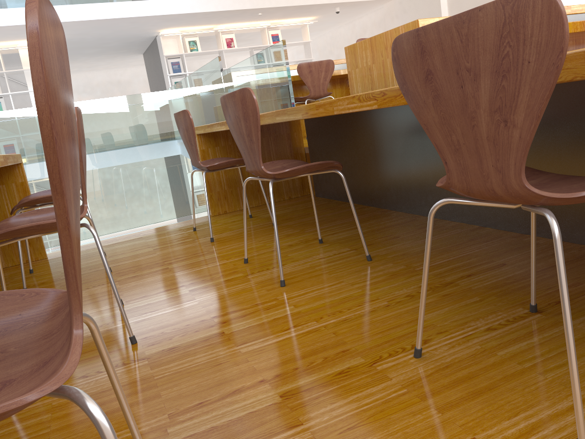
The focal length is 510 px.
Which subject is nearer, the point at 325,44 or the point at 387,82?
the point at 387,82

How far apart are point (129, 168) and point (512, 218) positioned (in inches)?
89.7

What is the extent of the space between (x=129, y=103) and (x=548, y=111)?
6885 millimetres

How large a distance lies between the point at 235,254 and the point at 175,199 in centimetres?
119

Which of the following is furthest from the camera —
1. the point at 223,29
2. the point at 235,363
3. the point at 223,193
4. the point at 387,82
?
the point at 223,29

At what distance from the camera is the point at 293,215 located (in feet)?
9.96

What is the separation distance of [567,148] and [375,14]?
9.11 metres

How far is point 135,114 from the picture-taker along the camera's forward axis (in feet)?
10.5

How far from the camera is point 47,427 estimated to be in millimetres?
1102

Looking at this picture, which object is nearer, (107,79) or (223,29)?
(223,29)

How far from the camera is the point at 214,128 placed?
2896 mm

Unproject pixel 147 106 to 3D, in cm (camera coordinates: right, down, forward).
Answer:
(-92, -72, 322)

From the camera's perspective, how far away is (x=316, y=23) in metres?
10.3

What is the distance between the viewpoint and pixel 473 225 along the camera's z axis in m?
2.18

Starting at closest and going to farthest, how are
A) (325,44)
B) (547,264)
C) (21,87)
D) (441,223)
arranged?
1. (547,264)
2. (441,223)
3. (21,87)
4. (325,44)

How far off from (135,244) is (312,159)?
4.32ft

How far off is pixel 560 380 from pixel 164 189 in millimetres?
2759

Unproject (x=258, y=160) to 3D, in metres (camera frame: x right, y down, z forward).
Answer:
(-0.12, -0.21, 1.82)

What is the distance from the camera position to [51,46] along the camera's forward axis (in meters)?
0.38

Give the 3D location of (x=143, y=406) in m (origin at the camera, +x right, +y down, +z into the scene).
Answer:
(-0.33, 0.42, 1.13)

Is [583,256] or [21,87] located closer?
[583,256]

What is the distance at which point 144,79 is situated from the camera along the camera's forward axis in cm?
1260

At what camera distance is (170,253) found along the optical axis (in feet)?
8.37
